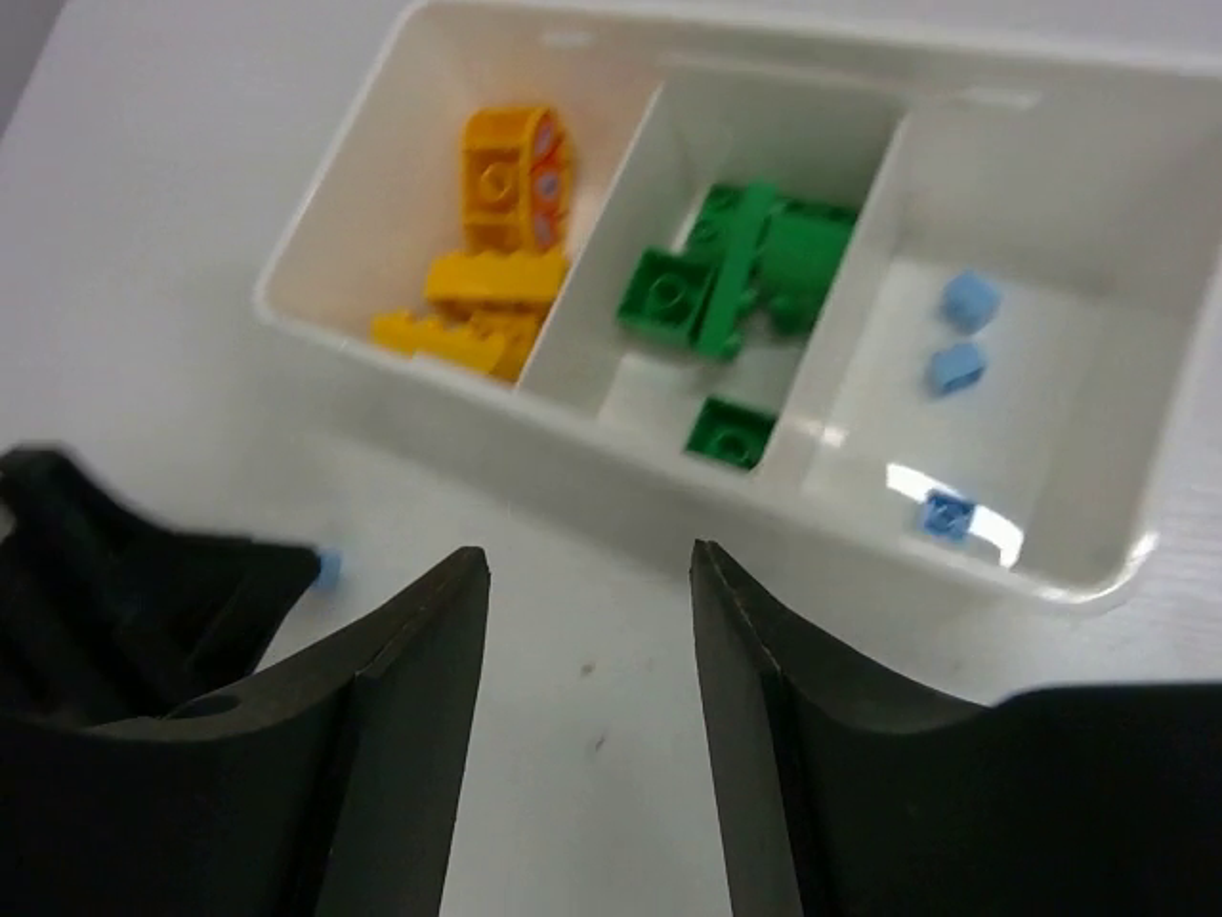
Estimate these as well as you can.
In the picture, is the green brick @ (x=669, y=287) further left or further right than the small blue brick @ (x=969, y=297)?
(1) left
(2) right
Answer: 1
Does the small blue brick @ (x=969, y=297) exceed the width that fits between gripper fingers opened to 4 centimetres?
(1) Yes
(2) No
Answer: 2
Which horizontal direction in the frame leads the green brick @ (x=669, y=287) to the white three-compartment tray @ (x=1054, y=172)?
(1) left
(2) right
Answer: 2
